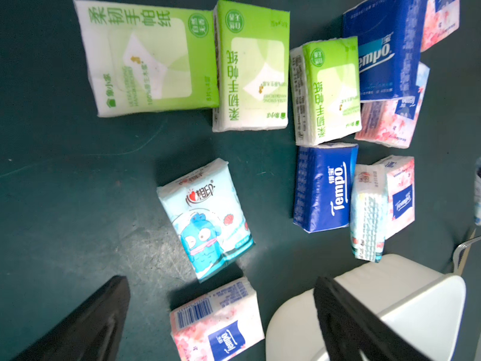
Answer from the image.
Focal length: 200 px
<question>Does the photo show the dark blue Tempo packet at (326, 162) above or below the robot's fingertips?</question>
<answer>In the photo, the dark blue Tempo packet at (326, 162) is above the robot's fingertips.</answer>
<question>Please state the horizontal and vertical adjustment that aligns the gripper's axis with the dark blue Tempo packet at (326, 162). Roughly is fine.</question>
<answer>Shift it 9 centimeters to the right and 2 centimeters up.</answer>
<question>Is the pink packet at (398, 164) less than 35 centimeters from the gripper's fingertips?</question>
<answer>Yes.</answer>
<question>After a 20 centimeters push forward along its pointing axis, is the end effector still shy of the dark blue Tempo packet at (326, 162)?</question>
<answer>No.</answer>
